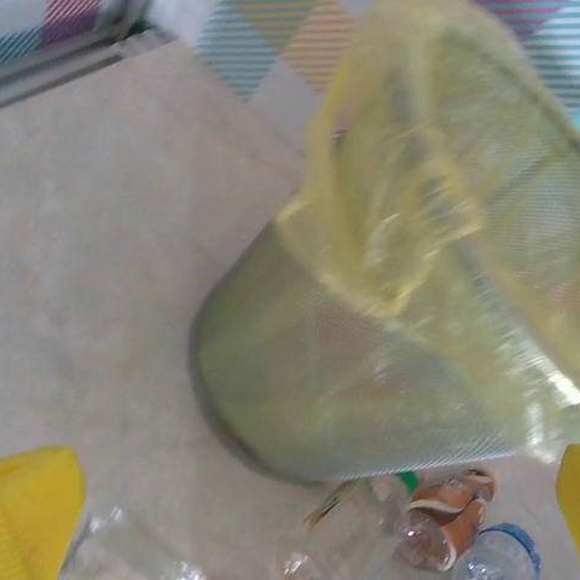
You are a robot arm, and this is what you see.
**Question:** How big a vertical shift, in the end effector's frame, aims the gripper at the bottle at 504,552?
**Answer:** Just 32.3 centimetres down.

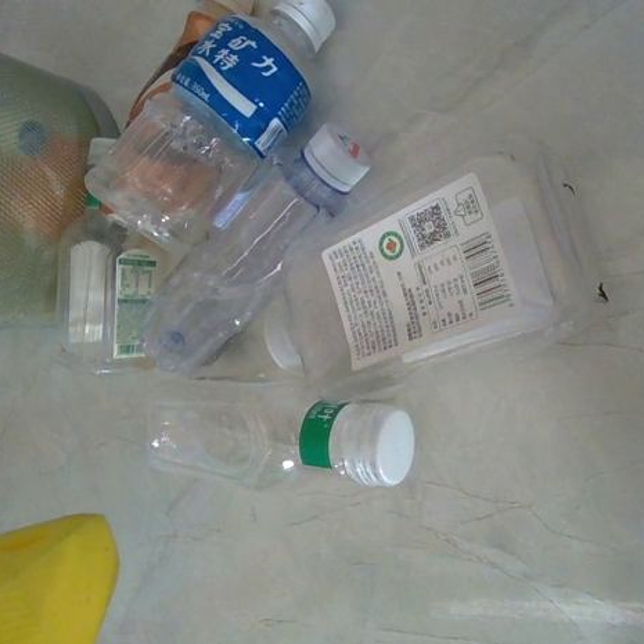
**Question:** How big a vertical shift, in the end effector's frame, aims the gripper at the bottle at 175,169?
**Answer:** Just 2.5 centimetres up.

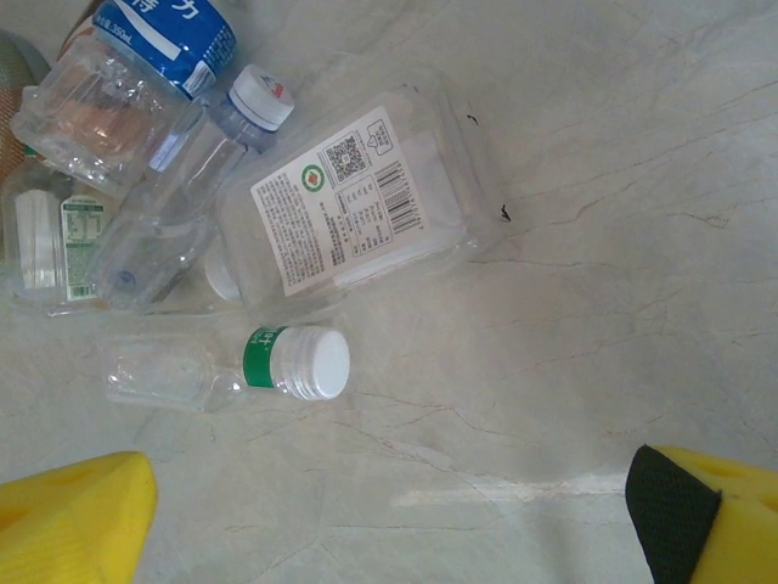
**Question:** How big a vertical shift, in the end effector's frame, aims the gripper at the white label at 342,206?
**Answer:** Just 1.1 centimetres up.

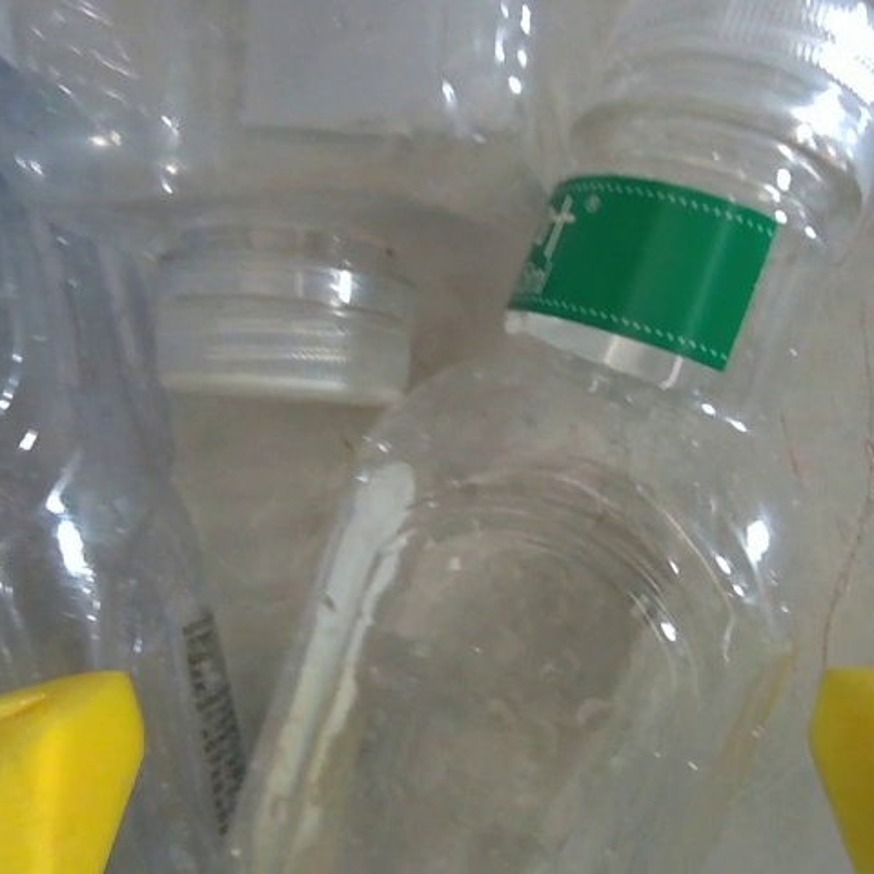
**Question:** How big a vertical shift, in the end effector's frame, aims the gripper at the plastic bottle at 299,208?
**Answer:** Just 5.9 centimetres up.

